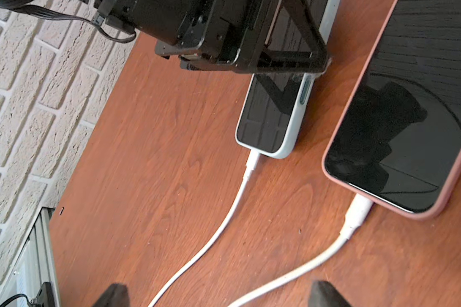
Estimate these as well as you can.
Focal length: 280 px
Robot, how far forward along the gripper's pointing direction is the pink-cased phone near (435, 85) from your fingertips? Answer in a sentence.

Along where the gripper points, the separation between its tips and the pink-cased phone near (435, 85) is 4.1 in.

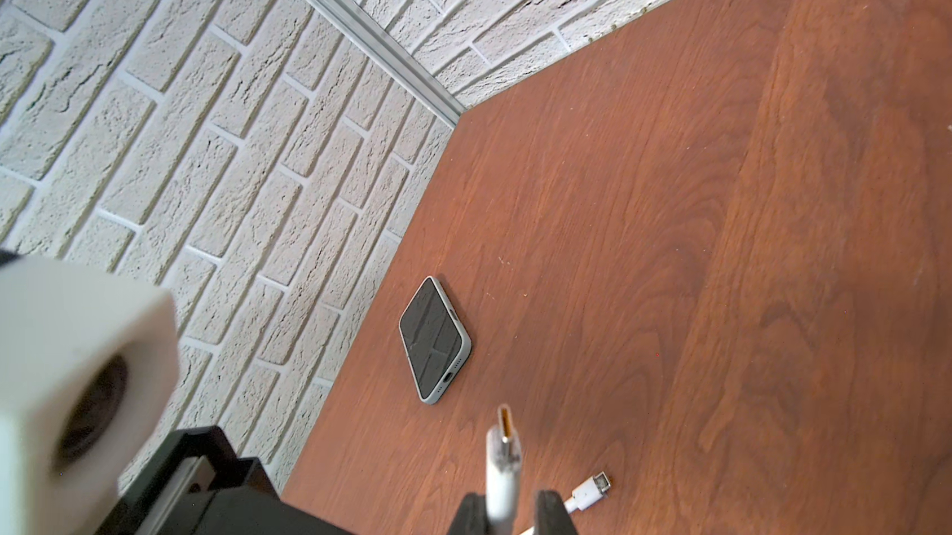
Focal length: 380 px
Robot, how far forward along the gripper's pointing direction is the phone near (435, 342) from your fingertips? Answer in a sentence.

Along where the gripper points, the separation between its tips and the phone near (435, 342) is 10.7 in.

